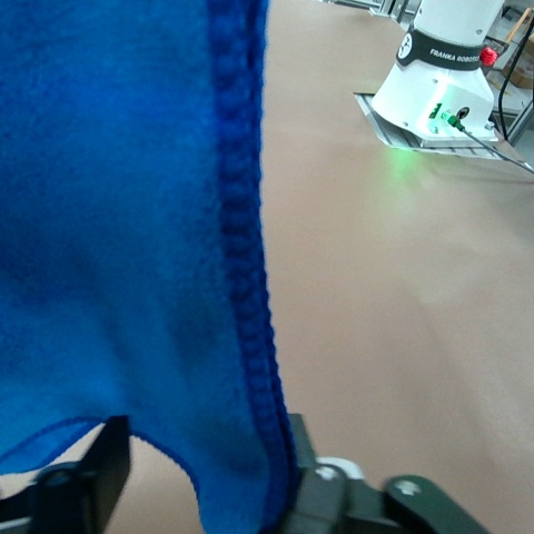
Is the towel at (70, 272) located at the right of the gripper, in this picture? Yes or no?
no
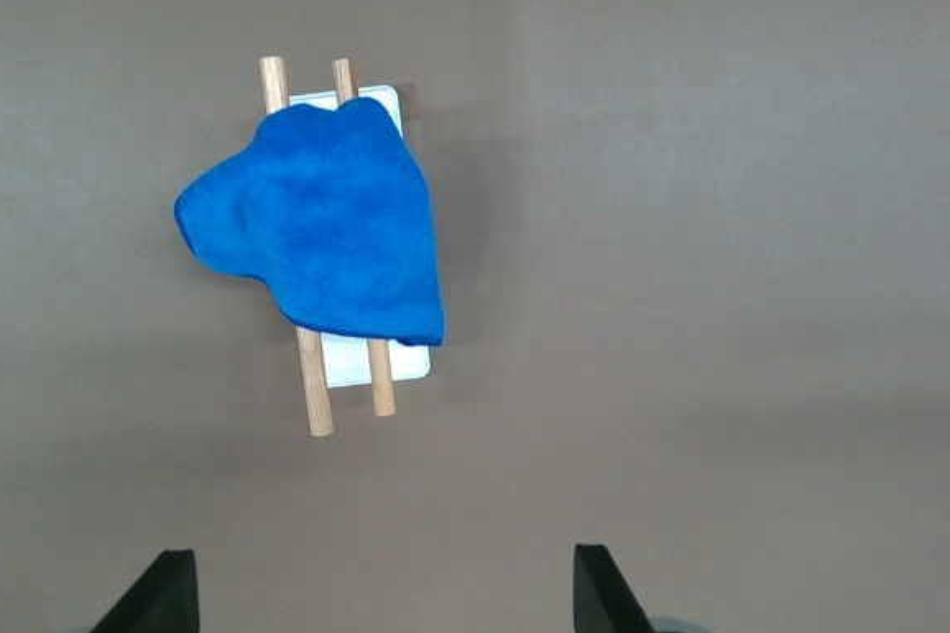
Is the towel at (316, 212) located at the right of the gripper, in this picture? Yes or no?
no
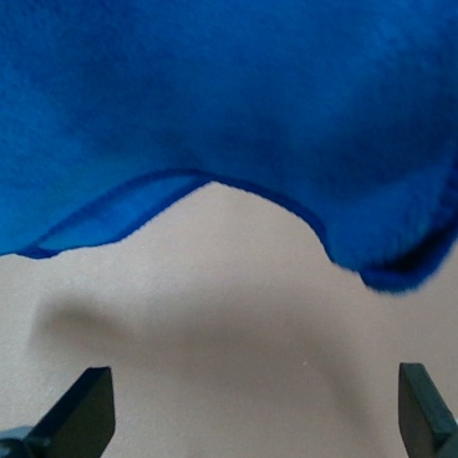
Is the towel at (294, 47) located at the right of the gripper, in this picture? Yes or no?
yes
